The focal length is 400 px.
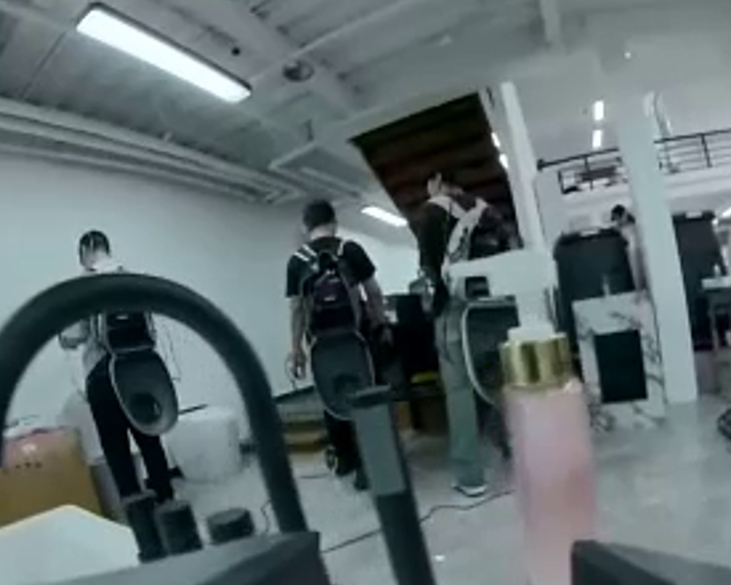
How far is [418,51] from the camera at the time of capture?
291.6 centimetres

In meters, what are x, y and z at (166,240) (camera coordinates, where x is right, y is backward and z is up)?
(-1.763, -3.487, 0.473)

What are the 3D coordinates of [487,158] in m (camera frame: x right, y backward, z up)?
(1.170, -3.771, 1.357)

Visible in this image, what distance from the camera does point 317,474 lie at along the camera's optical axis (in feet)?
8.365

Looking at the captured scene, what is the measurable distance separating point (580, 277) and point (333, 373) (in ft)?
6.327

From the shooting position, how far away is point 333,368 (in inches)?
89.25

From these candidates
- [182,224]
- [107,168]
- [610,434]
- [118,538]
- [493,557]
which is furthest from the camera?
[182,224]

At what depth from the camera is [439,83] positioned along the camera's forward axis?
2967mm

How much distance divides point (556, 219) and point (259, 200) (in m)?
3.197

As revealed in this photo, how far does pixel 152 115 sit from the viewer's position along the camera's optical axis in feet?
10.271

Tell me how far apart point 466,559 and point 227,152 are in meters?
3.904

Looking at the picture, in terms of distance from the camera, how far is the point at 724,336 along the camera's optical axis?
84.43 inches

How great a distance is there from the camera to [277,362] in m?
4.314

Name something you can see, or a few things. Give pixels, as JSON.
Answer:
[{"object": "pink bottle", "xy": [546, 458]}, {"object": "curved black spout", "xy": [136, 296]}]

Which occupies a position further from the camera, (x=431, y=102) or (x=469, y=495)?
(x=431, y=102)

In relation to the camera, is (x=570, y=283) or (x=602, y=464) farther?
(x=570, y=283)

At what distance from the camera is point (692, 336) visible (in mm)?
2279

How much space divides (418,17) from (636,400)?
9.526 feet
